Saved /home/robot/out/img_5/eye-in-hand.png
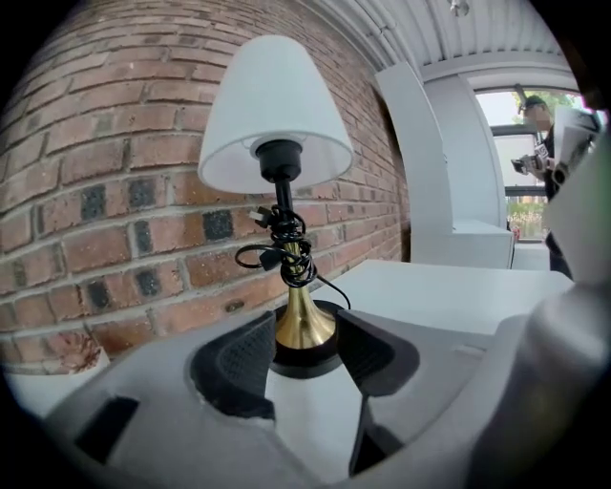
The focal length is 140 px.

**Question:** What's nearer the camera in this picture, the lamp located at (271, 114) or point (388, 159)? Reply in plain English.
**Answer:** It looks like the lamp located at (271, 114) is nearer.

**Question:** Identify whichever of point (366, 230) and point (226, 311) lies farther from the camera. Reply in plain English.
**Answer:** Point (366, 230) is further.

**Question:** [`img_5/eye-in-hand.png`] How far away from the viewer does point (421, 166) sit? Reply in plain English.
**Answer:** 64.1cm.

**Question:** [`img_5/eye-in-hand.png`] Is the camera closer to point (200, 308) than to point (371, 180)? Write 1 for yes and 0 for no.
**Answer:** 1

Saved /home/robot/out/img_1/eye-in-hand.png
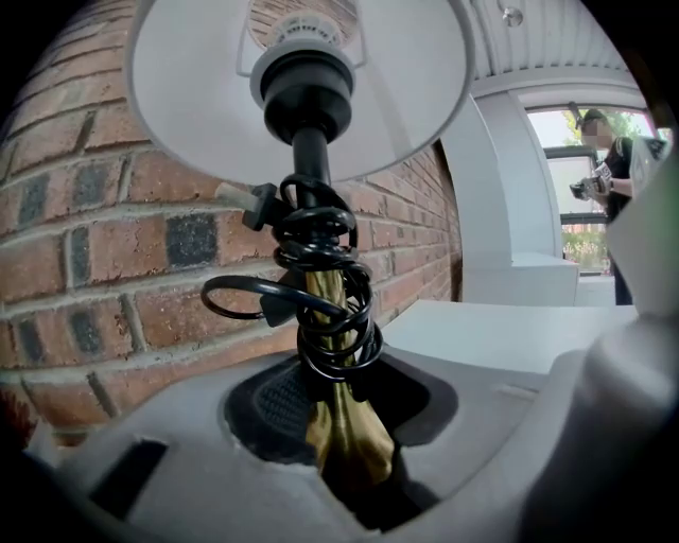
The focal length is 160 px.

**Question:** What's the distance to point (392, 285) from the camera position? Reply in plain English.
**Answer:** About 31.0cm from the camera.

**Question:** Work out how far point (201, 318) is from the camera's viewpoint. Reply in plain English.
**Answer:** Estimated at 10.5cm.

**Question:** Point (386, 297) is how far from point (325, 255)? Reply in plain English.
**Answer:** Roughly 24.6cm.

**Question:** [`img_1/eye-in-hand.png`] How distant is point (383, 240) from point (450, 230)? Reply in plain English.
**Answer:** Around 75.9cm.

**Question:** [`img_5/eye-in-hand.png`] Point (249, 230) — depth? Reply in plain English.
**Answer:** Close to 22.4cm.

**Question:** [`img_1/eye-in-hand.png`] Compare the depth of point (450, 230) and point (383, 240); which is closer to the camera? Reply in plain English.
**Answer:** Point (383, 240) sits closer.

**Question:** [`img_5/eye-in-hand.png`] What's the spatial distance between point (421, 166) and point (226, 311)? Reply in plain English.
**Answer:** approx 105.4cm

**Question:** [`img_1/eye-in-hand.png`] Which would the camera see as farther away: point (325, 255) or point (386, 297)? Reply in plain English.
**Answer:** Point (386, 297), it's more distant.

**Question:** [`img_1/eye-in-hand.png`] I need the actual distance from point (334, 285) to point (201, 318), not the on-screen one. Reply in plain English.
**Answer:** 12.0cm or so.

